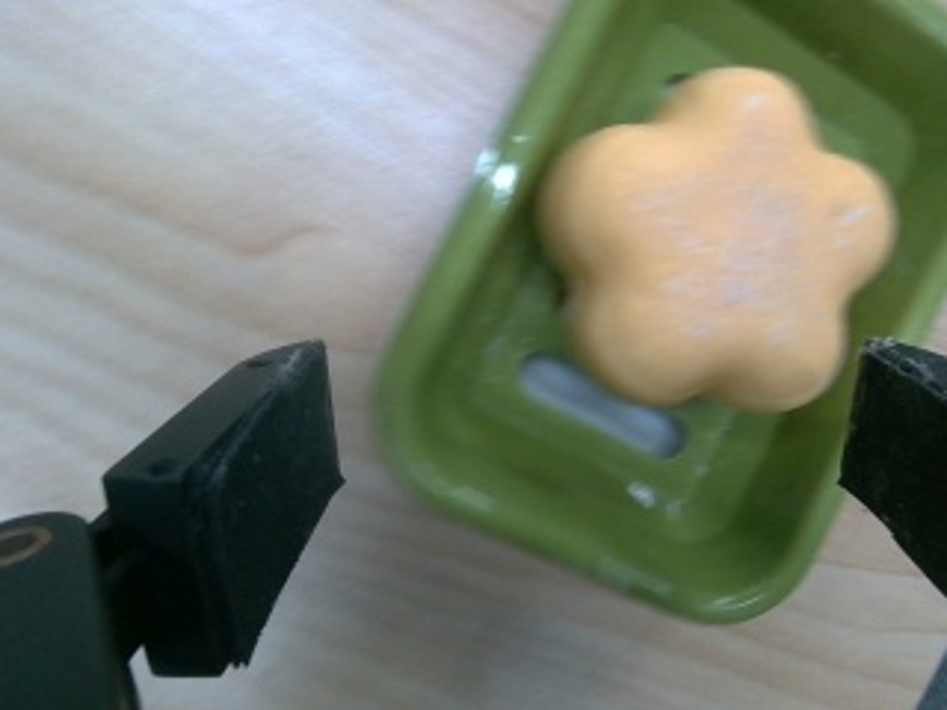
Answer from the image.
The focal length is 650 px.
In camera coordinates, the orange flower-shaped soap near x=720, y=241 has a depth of 111 mm.
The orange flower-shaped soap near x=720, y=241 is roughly 63 mm across.
